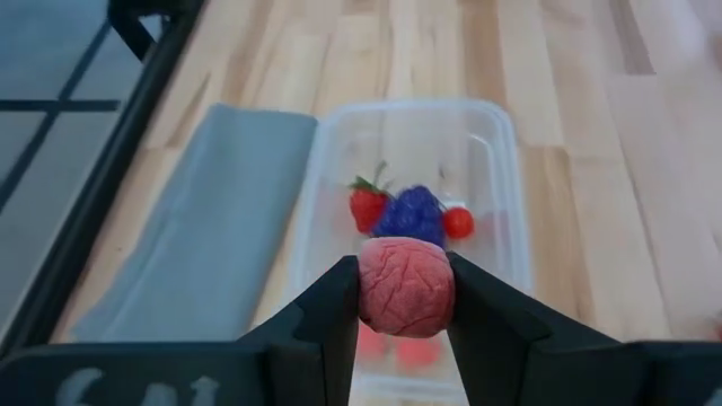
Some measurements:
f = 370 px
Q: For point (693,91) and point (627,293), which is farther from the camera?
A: point (693,91)
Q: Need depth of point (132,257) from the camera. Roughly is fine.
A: ~29 centimetres
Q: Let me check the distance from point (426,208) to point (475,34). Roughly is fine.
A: ~24 centimetres
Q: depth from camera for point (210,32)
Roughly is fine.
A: ~44 centimetres
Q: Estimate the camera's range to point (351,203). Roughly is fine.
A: ~28 centimetres
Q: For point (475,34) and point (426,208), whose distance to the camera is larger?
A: point (475,34)
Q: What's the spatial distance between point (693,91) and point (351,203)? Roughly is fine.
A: ~31 centimetres
